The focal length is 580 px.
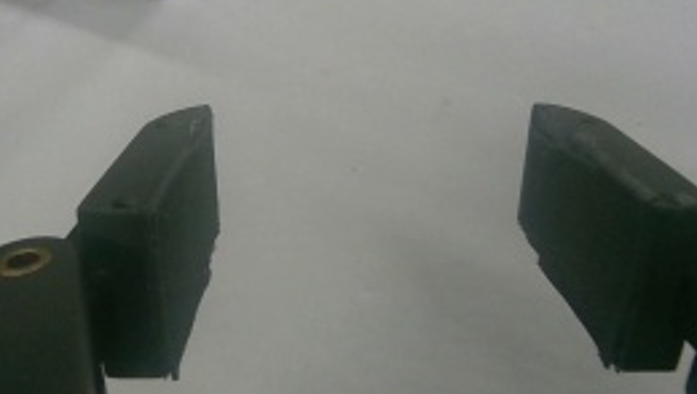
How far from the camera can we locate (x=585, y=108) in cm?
15.6

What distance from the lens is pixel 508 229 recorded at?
0.143 meters

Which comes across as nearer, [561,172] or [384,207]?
[561,172]

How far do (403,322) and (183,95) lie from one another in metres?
0.095

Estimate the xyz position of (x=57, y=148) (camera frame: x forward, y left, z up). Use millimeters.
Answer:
(172, 88, 15)

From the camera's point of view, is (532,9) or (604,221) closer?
(604,221)

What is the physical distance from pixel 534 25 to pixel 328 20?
63 mm

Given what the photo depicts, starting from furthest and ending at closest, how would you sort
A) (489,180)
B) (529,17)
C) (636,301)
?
(529,17) → (489,180) → (636,301)

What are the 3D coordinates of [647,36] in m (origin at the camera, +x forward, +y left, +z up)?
(0.165, -0.085, 0.046)

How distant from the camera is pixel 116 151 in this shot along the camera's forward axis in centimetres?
16.8

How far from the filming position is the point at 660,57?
16.1cm

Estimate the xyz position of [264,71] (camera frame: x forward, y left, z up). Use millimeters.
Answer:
(176, 26, 39)

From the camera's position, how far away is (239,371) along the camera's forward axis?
0.441 feet

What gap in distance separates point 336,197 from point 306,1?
7.4 cm

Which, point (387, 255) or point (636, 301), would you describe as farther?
point (387, 255)

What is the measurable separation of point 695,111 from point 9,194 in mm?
190

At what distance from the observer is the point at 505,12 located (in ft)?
0.575

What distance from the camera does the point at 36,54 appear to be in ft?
0.630

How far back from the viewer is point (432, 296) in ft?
0.450

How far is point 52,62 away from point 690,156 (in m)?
0.192

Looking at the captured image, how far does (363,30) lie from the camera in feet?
0.586

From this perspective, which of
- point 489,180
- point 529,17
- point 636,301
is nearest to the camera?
point 636,301

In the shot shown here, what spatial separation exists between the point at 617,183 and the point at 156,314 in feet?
0.204
